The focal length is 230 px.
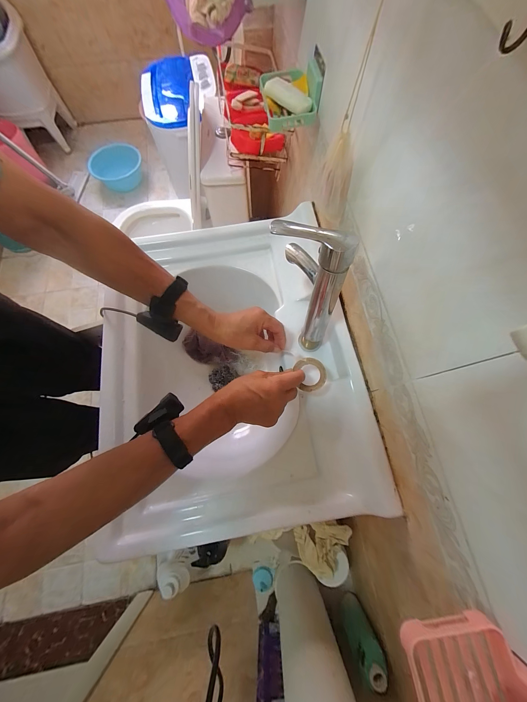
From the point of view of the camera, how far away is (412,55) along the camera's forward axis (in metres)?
0.21

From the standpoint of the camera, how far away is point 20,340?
53.7 cm

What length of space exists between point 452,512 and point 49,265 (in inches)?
79.77

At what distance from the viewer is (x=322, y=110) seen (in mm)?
417

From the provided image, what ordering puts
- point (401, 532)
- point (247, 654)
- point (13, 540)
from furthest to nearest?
point (247, 654) > point (401, 532) > point (13, 540)

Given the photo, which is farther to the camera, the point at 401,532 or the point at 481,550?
the point at 401,532

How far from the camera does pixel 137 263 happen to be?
0.33 meters

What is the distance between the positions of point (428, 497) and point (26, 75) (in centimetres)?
267.6

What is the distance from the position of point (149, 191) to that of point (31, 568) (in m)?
2.15

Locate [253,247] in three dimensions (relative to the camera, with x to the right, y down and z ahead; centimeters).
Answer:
(-2.4, -25.0, 56.1)

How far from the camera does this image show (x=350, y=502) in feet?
1.21

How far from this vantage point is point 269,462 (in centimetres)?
42.9

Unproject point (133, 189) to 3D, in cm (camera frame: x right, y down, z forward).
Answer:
(-96.2, -120.0, 171.7)

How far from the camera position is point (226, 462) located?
47.3cm

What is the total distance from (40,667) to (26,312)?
1473mm

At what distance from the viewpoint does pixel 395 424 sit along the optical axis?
333 mm

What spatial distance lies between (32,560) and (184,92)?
1.65 m

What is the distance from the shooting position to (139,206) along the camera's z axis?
3.670 feet

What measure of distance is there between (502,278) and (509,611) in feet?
0.94

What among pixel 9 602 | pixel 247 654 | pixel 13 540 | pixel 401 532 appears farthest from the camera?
pixel 9 602

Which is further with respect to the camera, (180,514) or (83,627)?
(83,627)

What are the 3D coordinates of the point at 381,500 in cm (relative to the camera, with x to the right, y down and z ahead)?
(17.8, 22.7, 35.1)
